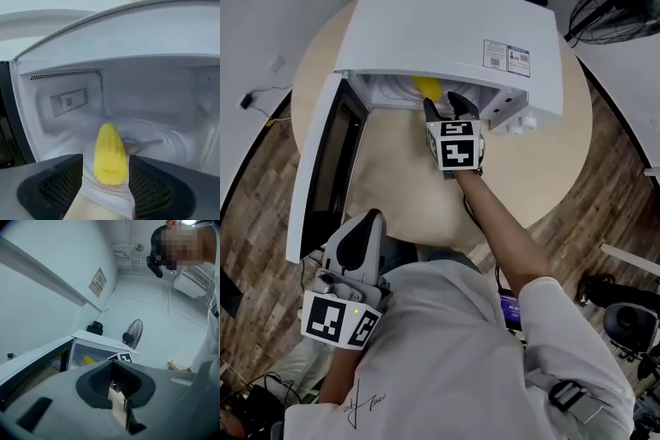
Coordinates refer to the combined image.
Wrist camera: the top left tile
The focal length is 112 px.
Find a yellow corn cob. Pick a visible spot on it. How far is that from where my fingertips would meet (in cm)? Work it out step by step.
Where the fingertips would meet: at (99, 155), depth: about 10.7 cm
Yellow corn cob: at (111, 155), depth: about 15.0 cm
Ahead = object depth - fingertip depth = 15.0 - 10.7 = 4.3 cm
Right of the fingertips: about 1.3 cm
Down from the fingertips: about 2.1 cm
Straight-line distance = sqrt(ahead^2 + right^2 + down^2) = sqrt(4.3^2 + 1.3^2 + 2.1^2) = 5.0 cm
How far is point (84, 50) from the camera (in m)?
0.09
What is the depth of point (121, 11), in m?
0.06
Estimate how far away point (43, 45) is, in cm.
10.7
